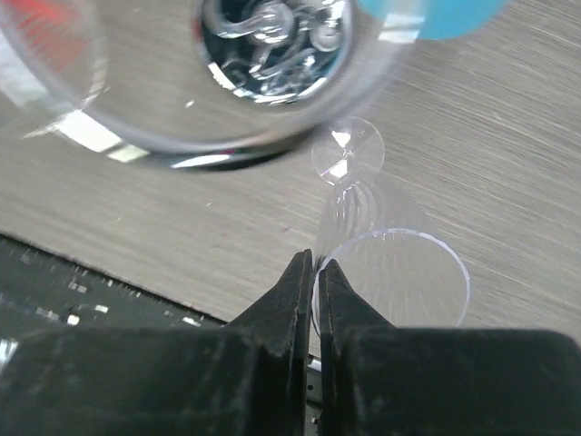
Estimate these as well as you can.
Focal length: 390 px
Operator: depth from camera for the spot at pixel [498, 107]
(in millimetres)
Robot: About 356mm.
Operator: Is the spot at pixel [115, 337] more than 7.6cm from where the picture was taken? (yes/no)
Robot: No.
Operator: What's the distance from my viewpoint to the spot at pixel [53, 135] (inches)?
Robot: About 15.9in.
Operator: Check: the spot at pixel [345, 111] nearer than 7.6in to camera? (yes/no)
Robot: No.
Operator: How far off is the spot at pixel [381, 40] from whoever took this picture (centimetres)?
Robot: About 35.9cm.
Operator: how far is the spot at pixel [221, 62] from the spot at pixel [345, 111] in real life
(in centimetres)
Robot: About 12.1cm.
